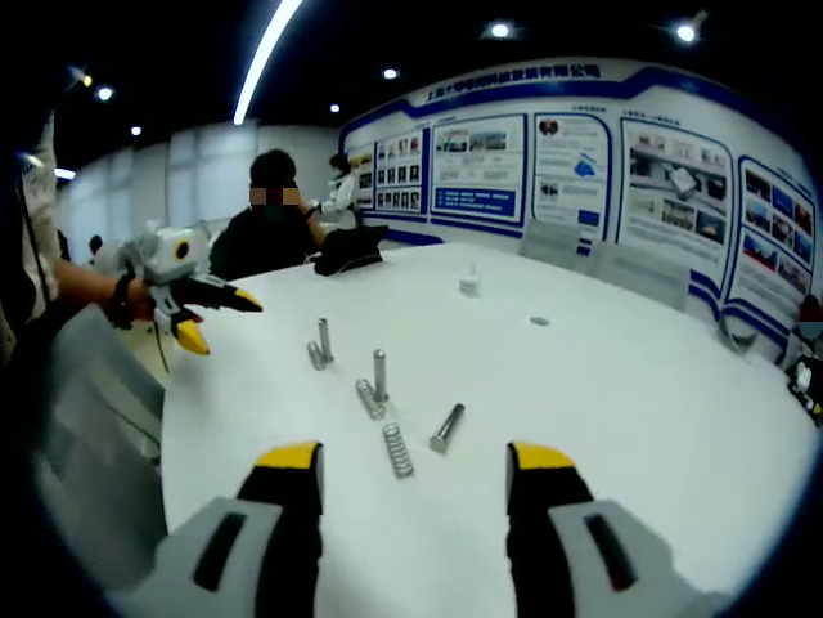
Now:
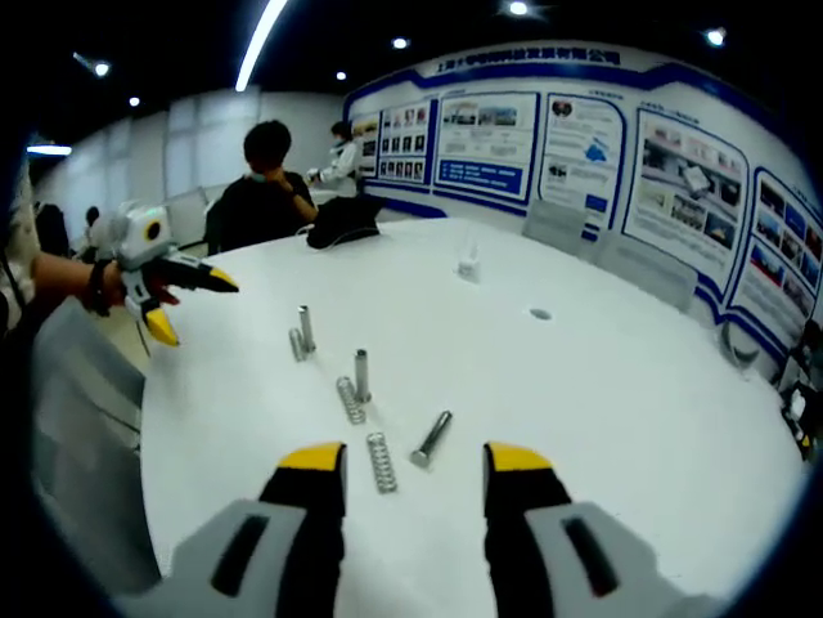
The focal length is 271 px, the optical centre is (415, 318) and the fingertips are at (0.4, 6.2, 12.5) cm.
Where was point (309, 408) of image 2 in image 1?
[330, 408]
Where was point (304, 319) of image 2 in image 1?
[322, 332]
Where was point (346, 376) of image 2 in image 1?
[365, 379]
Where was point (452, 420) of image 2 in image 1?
[465, 412]
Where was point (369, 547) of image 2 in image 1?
[386, 532]
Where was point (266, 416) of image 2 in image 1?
[290, 417]
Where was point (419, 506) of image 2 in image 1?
[435, 490]
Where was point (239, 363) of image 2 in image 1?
[260, 374]
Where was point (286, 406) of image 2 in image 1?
[308, 407]
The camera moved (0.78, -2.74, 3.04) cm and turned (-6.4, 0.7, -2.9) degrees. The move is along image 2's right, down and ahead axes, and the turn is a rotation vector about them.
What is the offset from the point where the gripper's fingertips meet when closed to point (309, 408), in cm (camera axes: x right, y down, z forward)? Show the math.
Same point in image 1: (330, 408)
Lens distortion: small
With the camera's turn undone = (330, 408) rotated by (6.4, -0.7, 2.9) degrees = (325, 371)
Parallax in y = 371 − 408 = -37 px
Pixels from centre = 371 − 318 = 53 px
Depth = (focal length × move down − pixels from centre × move ahead) / parallax = (271 × (-2.74) − 53 × 3.04) / (-37) = (-742.54 − 161.12) / (-37) = -903.66 / (-37) = 24.4 cm
Right of the camera ≈ -10.6 cm
Down from the camera ≈ 8.9 cm
Offset = (right, down, depth) − fingertips = (-10.6, 8.9, 24.4) − (0.4, 6.2, 12.5) = (-11.0, 2.7, 11.9) cm
Would the fingertips close on that exact spot? no
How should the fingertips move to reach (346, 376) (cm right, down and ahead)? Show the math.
Same point in image 1: (365, 379)
Lens distortion: small
With the camera's turn undone = (365, 379) rotated by (6.4, -0.7, 2.9) degrees = (360, 345)
Parallax in y = 345 − 376 = -31 px
Pixels from centre = 345 − 318 = 27 px
Depth = (focal length × move down − pixels from centre × move ahead) / parallax = (271 × (-2.74) − 27 × 3.04) / (-31) = (-742.54 − 82.08) / (-31) = -824.62 / (-31) = 26.6 cm
Right of the camera ≈ -7.1 cm
Down from the camera ≈ 5.9 cm
Offset = (right, down, depth) − fingertips = (-7.1, 5.9, 26.6) − (0.4, 6.2, 12.5) = (-7.5, -0.3, 14.1) cm
Would the fingertips close on that exact spot? no
